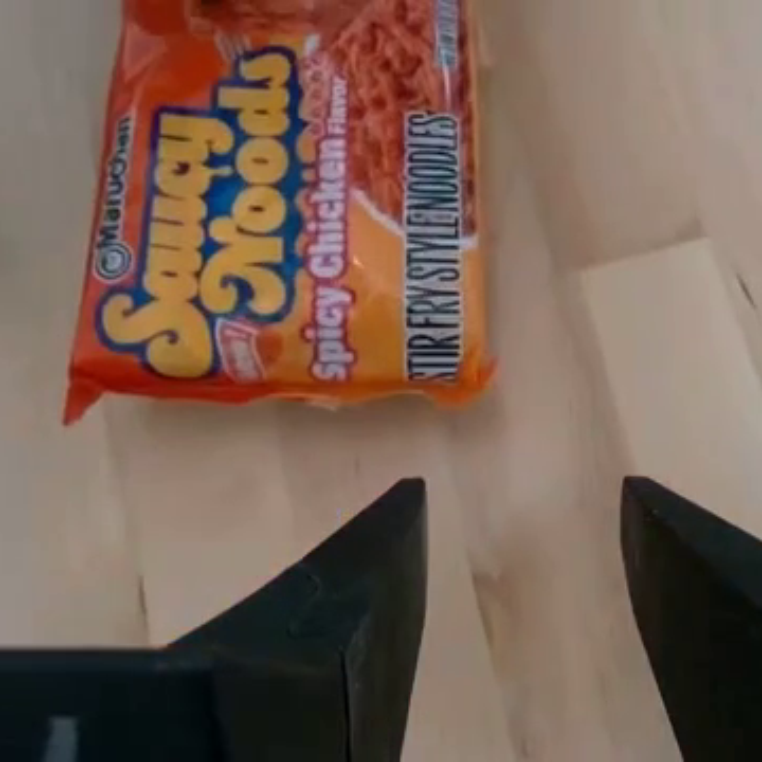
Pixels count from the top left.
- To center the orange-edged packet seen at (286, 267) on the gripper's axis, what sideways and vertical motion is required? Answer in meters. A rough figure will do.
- 0.06 m left; 0.02 m up.
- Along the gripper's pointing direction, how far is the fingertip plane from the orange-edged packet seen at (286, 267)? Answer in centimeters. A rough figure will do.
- 8 cm.
